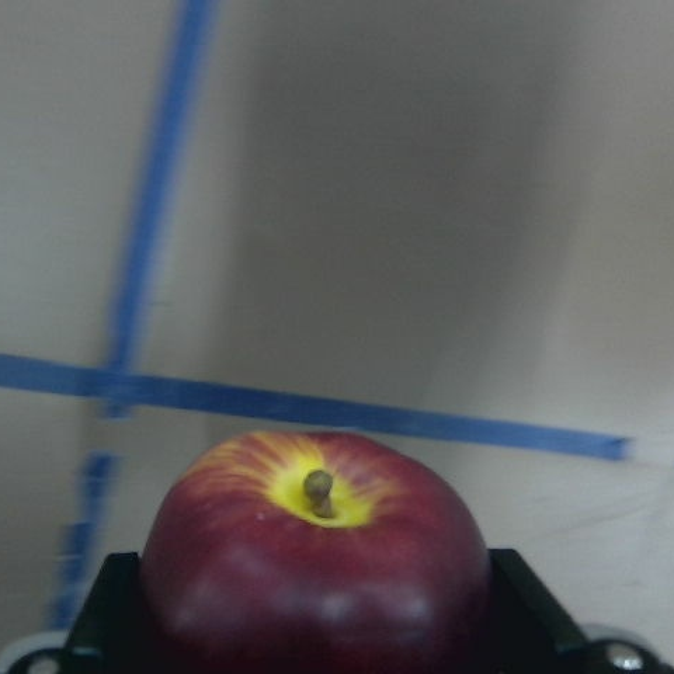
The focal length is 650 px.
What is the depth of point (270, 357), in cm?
21.3
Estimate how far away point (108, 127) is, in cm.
18.5
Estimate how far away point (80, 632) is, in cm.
11.6
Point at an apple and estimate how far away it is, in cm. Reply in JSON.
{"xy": [305, 553], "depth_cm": 12.5}
